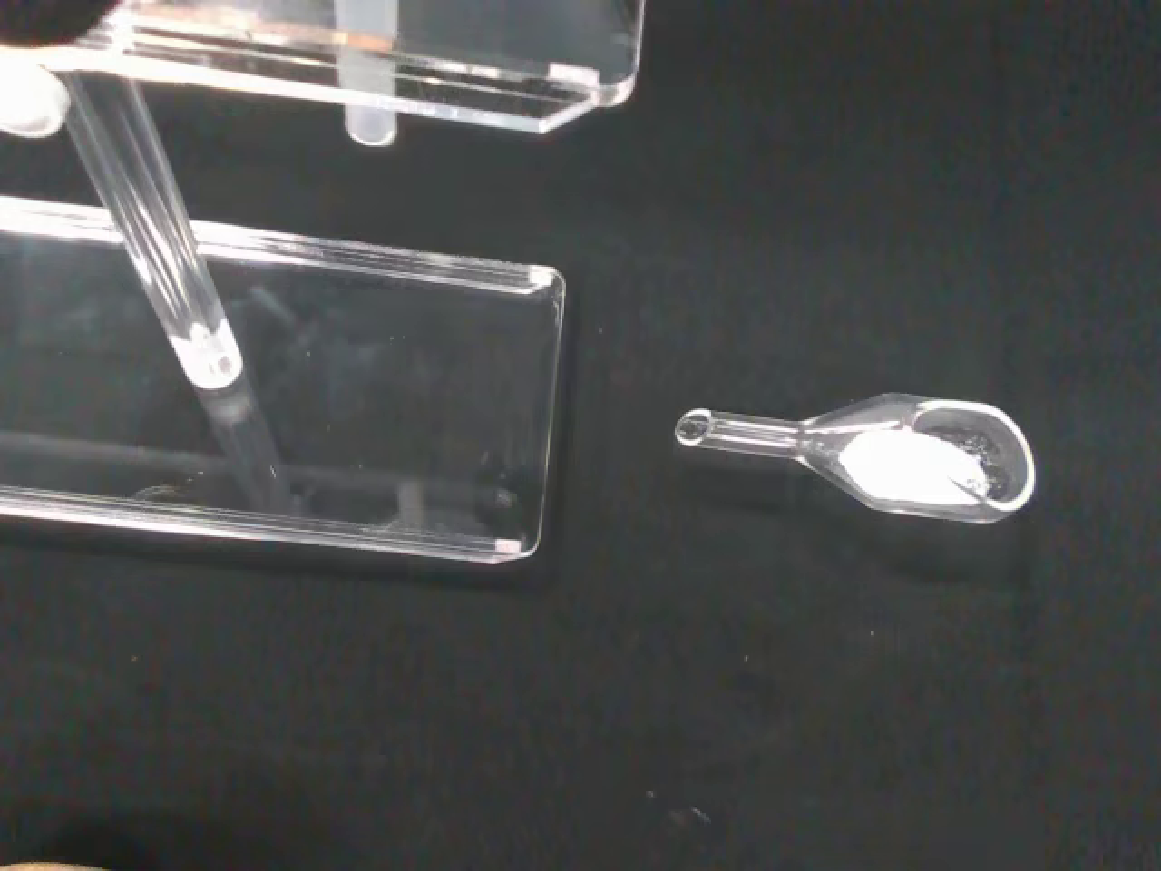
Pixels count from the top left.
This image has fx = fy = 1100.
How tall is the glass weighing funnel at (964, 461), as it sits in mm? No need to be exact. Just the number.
15
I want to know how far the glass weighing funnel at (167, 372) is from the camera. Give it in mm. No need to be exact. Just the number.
327
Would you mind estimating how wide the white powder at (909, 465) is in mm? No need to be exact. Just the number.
21
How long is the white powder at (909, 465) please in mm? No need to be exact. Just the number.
42
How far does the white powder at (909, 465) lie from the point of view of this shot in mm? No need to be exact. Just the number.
336
